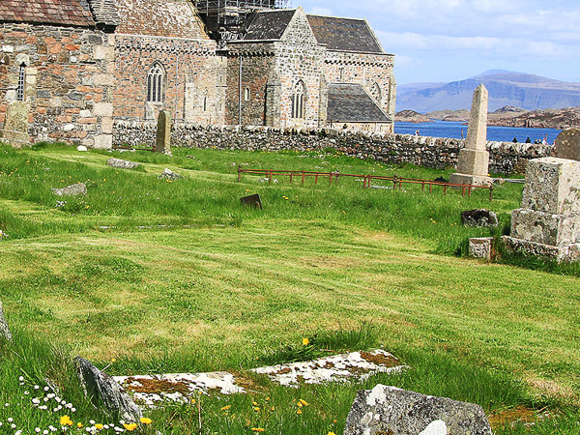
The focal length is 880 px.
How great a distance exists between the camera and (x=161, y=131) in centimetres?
2823

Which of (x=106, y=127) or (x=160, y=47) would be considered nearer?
(x=106, y=127)

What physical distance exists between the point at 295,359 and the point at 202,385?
1265 mm

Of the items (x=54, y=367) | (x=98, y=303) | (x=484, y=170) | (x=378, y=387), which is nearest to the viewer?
(x=378, y=387)

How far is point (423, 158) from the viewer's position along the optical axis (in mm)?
30991

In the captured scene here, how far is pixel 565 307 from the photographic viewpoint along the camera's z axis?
1060 centimetres

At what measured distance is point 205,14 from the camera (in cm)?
7052

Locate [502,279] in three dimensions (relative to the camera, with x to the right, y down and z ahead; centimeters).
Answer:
(274, 80, 1214)

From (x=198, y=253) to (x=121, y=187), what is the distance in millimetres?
5788

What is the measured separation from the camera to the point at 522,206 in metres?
13.9

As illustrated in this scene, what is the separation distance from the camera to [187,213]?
1611cm

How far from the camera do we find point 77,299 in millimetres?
9355

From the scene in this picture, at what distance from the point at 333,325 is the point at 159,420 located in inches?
137

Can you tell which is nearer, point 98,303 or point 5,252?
point 98,303

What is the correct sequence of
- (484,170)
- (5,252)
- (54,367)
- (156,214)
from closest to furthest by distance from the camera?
(54,367), (5,252), (156,214), (484,170)

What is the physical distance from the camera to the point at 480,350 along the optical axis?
8509 mm

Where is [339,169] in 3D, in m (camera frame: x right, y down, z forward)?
(1.57, -1.57, 29.00)

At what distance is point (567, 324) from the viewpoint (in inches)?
388

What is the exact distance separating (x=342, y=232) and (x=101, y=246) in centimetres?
507

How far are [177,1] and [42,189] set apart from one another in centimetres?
4992

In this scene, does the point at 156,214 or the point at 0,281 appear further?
the point at 156,214

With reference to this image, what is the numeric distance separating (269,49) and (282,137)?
2136 centimetres

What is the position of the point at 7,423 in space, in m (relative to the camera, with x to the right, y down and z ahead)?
(-1.88, 1.38, 5.75)
